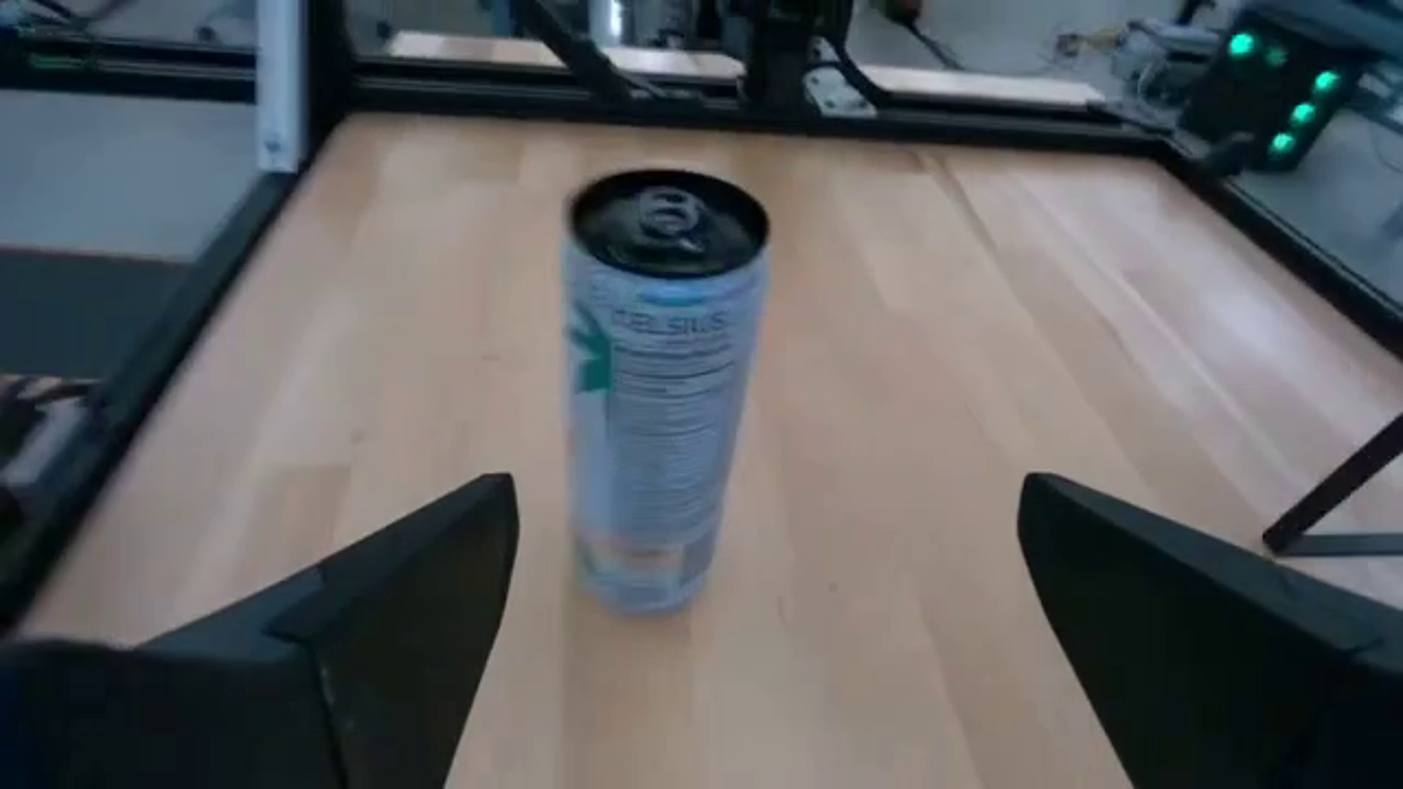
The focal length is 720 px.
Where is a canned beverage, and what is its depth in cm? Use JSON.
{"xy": [669, 229], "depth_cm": 18.1}
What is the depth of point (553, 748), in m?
0.233
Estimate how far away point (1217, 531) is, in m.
0.329
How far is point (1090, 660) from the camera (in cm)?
9.2
